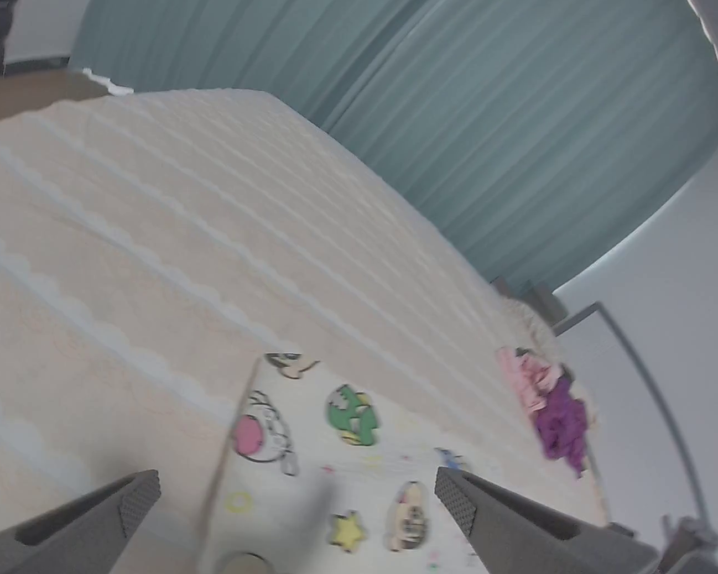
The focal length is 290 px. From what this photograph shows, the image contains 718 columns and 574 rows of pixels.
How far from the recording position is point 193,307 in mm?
189

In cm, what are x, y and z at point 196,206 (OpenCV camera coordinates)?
(-16.5, -9.0, 26.8)

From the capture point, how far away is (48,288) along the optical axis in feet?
0.372

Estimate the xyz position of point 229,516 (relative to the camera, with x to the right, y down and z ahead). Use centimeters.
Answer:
(-5.3, 10.0, 9.1)

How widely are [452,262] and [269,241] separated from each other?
0.839m

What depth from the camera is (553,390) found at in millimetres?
695

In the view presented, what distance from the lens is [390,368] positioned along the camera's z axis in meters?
0.320

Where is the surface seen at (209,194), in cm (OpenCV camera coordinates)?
(-16.6, -11.2, 29.8)

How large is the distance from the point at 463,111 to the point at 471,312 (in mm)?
1098

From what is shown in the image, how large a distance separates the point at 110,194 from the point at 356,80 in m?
1.388

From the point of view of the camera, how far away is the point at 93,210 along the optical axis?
0.569 ft

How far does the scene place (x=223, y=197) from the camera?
31.4 cm

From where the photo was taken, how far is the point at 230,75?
1.221m

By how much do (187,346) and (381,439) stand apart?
0.498 feet

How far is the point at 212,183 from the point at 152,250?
6.28 inches

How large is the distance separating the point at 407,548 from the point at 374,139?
1559 millimetres

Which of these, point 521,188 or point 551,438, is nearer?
point 551,438

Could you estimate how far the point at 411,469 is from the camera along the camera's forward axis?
0.181 metres

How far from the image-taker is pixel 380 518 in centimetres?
13.2

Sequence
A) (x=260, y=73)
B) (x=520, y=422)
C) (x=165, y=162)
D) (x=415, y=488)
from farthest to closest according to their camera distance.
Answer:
(x=260, y=73) → (x=520, y=422) → (x=165, y=162) → (x=415, y=488)

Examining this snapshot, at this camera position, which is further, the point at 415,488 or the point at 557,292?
the point at 557,292

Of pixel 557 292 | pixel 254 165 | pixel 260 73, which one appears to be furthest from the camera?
pixel 557 292

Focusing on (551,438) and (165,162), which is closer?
(165,162)
